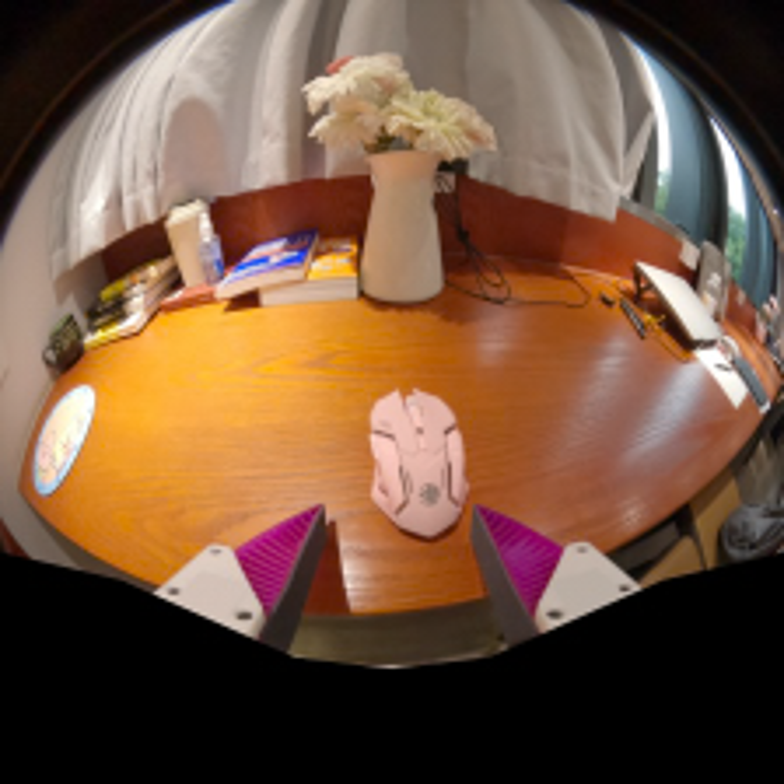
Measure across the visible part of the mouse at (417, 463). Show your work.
True size ≈ 5.8 cm
Edge pixels: (376, 463), (463, 463)
Size in the image = 463 - 376 = 87 px
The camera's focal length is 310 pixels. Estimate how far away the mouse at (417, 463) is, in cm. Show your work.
Depth = focal length · true size / size in the image = 310 · 5.8 / 87 = 20.7 cm
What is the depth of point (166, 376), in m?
0.311
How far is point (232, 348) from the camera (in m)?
0.349
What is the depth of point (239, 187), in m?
0.415
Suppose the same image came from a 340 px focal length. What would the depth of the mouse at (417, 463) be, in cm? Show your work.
Depth = focal length · true size / size in the image = 340 · 5.8 / 87 = 22.7 cm
